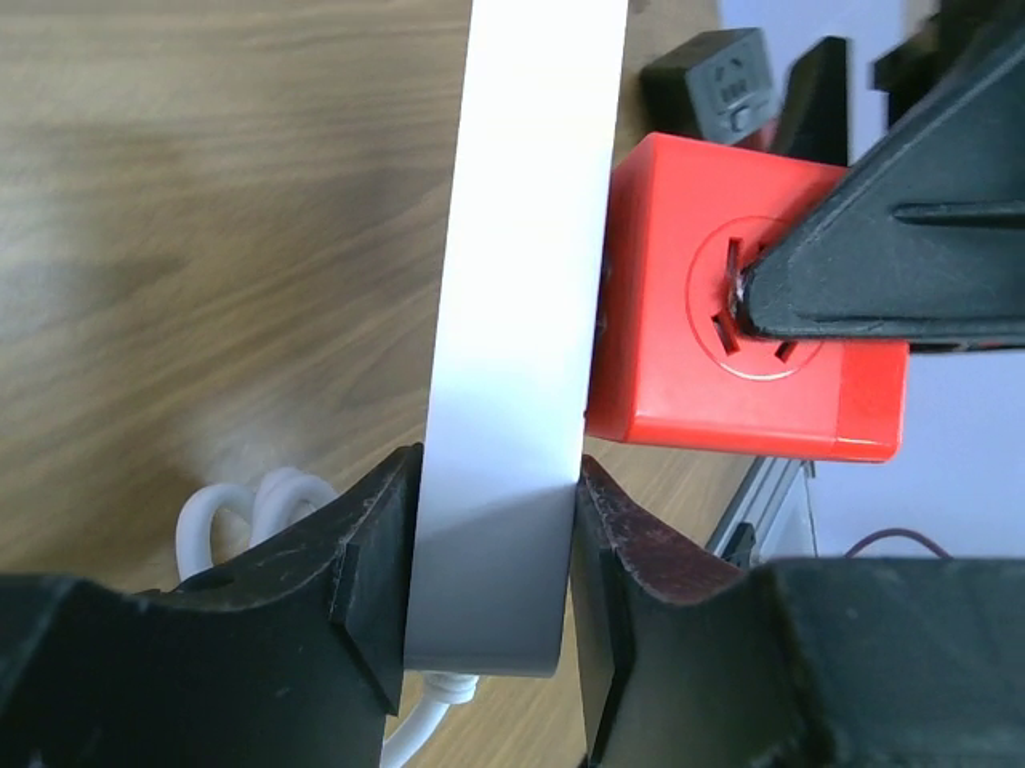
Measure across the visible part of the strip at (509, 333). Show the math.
Physical span ≈ 2.8 cm
Edge pixels: (438, 326), (591, 342)
Span in pixels = sqrt((591 - 438)^2 + (342 - 326)^2) = 154 px
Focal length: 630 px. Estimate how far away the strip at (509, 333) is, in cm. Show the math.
Depth = focal length * physical span / span in pixels = 630 * 2.8 / 154 = 11.5 cm
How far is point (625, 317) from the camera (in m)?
0.115
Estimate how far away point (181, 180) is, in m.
0.185
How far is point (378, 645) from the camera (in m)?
0.103
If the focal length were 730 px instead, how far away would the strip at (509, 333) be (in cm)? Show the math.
Depth = focal length * physical span / span in pixels = 730 * 2.8 / 154 = 13.3 cm
